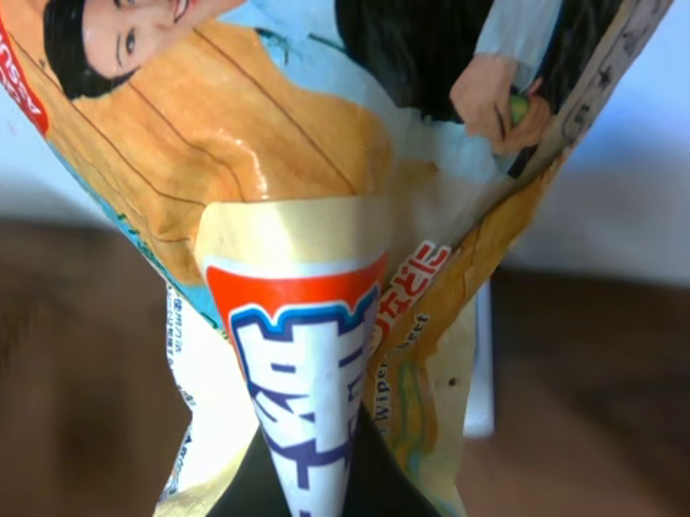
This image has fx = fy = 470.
(1) Please estimate how far the surface at x=595, y=259 lies from the surface at x=135, y=399. (in millimetres) A rough figure will do. Number only.
Solution: 419
(2) Which is the far one, the surface at x=289, y=480 or the surface at x=135, y=399?
Solution: surface at x=135, y=399
(3) Between the surface at x=150, y=394 and the surface at x=19, y=388, how far is it in millimetres? A rough figure will do. Number only.
Solution: 176
(4) I need the actual distance from the surface at x=289, y=480 to the surface at x=644, y=418, not the on-screen one. (in millimetres) A rough figure will do. Number only.
Solution: 347
(5) Nearer to camera: the surface at x=644, y=418, or the surface at x=150, y=394?
Solution: surface at x=644, y=418
(6) distance camera the surface at x=617, y=372
(in millimetres) A rough figure will do. Number only.
Solution: 348
(7) Tell me the distance between the camera and the surface at x=595, y=259. (in millimetres) A rough figure will do. Number only.
Solution: 368
(8) Checking: how far is the surface at x=19, y=388 from my camera right now in millimetres? A rough figure will do. Number only.
Solution: 481
